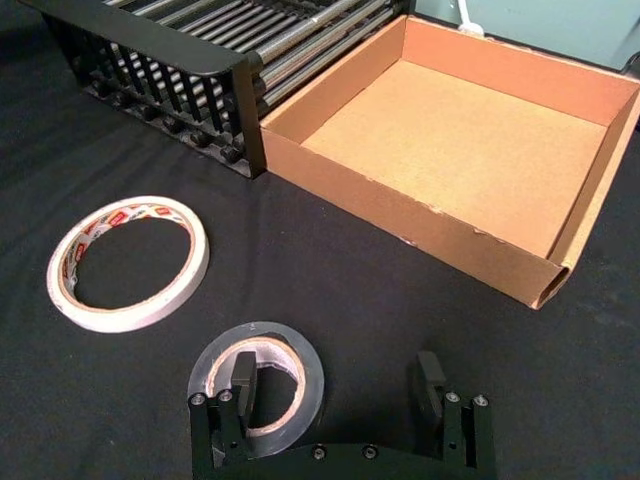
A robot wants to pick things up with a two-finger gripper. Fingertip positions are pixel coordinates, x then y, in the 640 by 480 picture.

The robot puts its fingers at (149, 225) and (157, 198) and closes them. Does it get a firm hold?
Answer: No

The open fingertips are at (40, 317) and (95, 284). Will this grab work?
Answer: Yes

